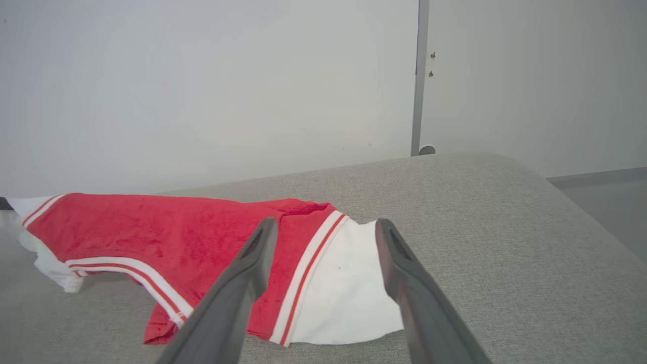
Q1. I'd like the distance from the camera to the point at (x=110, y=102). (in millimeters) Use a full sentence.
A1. In this image, the depth of the point at (x=110, y=102) is roughly 523 millimeters.

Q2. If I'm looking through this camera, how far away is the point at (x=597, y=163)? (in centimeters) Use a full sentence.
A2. Measured from the camera, the point at (x=597, y=163) is 69.5 centimeters away.

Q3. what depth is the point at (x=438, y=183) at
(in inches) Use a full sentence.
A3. The z-distance from the camera to the point at (x=438, y=183) is 14.2 inches.

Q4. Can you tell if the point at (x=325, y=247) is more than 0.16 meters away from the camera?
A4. Yes.

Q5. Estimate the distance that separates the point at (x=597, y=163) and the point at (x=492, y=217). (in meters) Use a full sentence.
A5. distance from the point at (x=597, y=163) to the point at (x=492, y=217) is roughly 0.733 meters

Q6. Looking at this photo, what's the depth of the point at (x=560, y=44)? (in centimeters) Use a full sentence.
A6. The point at (x=560, y=44) is at a depth of 52.2 centimeters.

